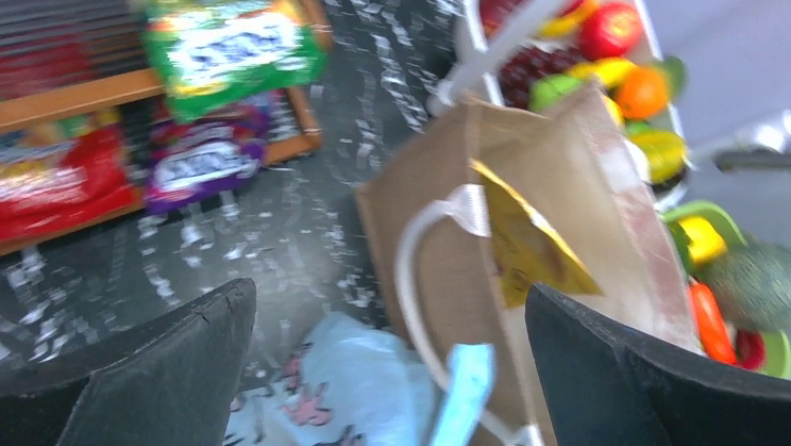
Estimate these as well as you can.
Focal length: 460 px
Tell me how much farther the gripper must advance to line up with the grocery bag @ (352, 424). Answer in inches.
1.0
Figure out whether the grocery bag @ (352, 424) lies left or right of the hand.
left
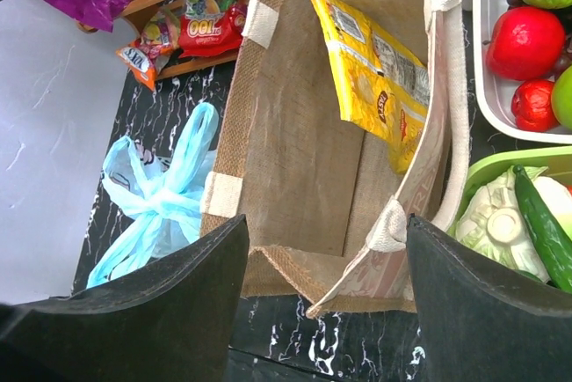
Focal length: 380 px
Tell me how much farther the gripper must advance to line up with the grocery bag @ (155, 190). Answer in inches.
6.2
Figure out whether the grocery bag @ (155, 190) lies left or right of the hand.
left
